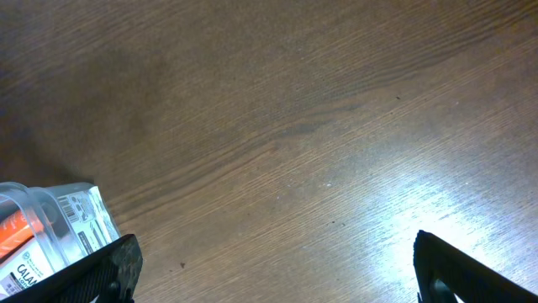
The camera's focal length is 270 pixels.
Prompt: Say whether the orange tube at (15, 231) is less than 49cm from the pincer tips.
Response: Yes

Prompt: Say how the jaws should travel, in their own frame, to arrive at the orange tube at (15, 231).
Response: Left: 23.2cm, down: 9.9cm, forward: 12.2cm

